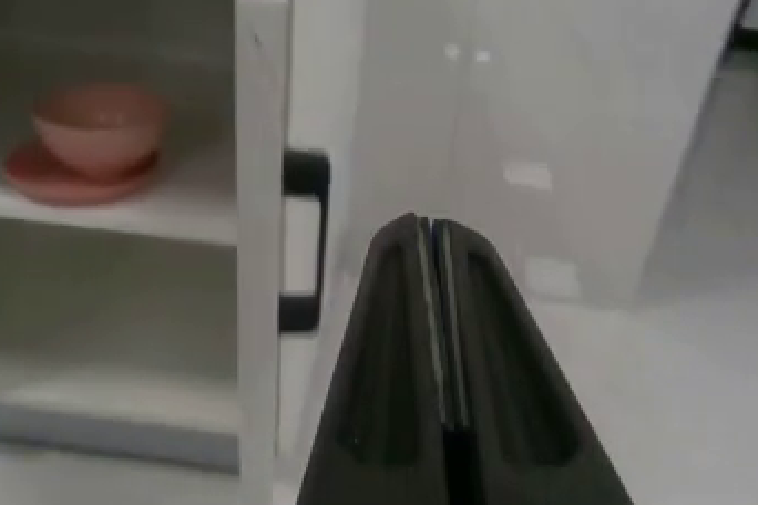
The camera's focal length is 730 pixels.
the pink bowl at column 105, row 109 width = 12.7 centimetres
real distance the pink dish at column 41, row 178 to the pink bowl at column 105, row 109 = 13.1 centimetres
